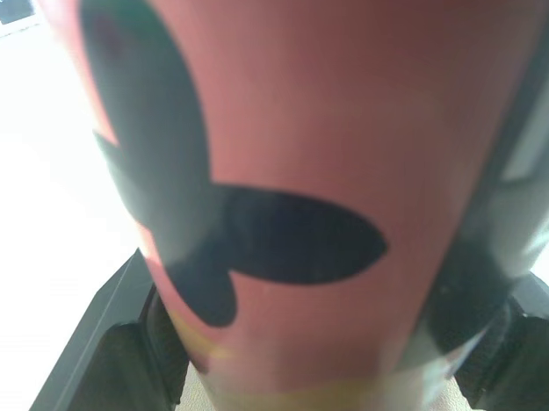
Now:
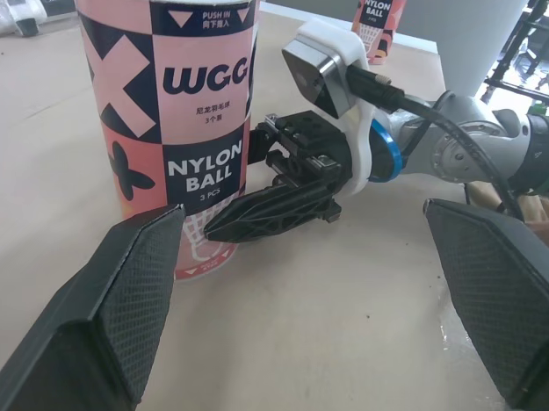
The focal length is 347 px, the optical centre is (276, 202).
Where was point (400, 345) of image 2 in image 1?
out of view
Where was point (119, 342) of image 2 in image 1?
on the gripper
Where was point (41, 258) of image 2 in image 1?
out of view
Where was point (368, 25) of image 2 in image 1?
out of view
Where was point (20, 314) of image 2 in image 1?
out of view
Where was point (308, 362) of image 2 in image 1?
out of view
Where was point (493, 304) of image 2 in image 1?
on the gripper
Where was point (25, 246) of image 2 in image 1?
out of view
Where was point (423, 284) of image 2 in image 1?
out of view
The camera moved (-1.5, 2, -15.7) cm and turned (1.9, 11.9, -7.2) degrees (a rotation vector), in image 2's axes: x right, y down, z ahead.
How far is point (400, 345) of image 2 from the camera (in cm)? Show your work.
Same point in image 1: out of view, so can't triangulate
Depth by eye ≈ 20.3 cm
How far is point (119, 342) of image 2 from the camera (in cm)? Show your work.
Same point in image 1: it moves with the camera, so can't triangulate
Depth by eye ≈ 6.0 cm
